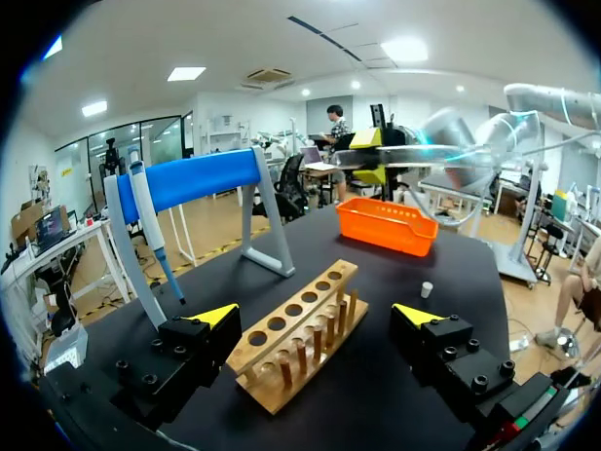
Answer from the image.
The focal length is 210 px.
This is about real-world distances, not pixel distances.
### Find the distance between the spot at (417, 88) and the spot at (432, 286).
488.3 cm

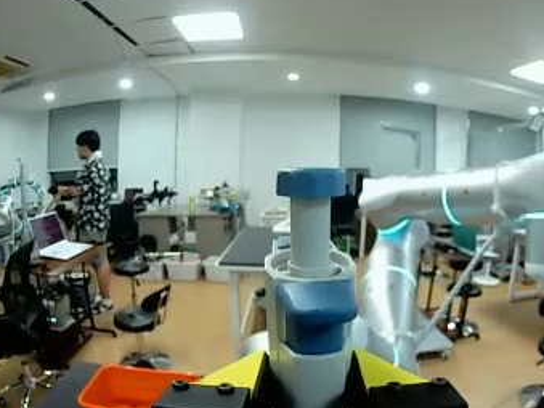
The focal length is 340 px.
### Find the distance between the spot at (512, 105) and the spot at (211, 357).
553.0 cm

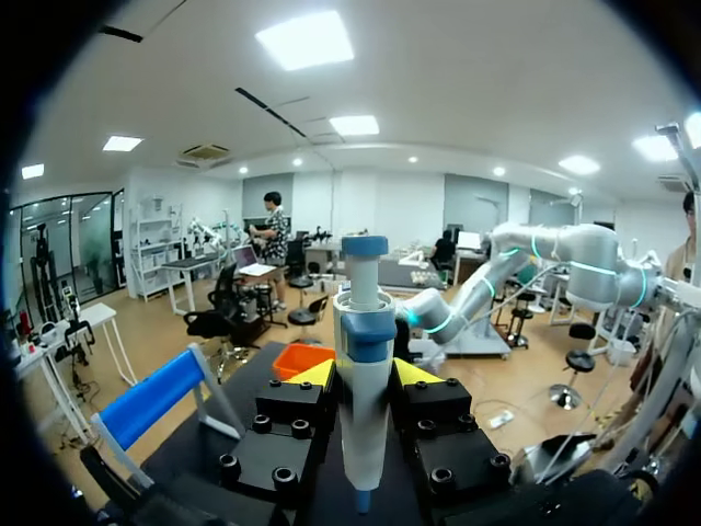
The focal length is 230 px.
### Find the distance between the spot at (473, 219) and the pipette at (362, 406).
571.3 cm

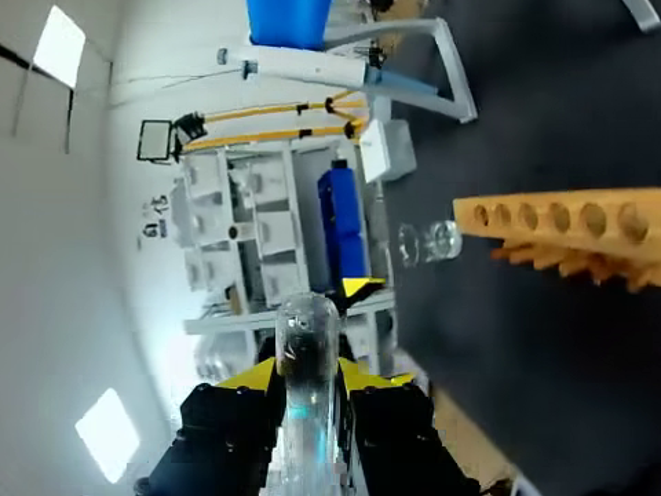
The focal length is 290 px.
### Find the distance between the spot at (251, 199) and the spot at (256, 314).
74.9 cm

